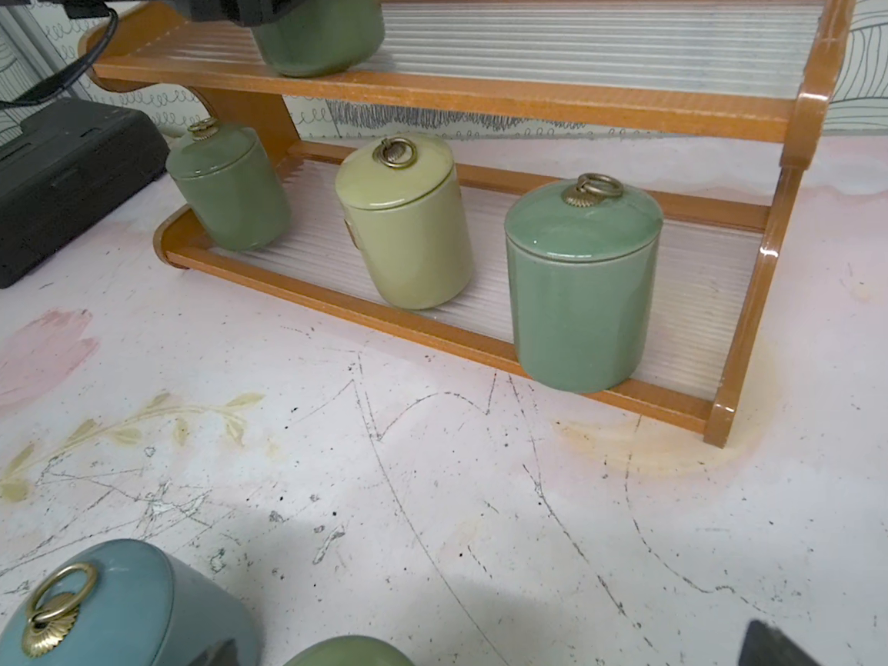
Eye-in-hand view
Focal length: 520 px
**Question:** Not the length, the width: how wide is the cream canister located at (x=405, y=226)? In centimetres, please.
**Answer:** 7.6 centimetres.

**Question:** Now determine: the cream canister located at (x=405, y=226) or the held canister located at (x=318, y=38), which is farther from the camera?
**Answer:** The cream canister.

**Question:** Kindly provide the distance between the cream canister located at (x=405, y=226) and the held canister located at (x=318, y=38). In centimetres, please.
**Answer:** 10.2 centimetres.

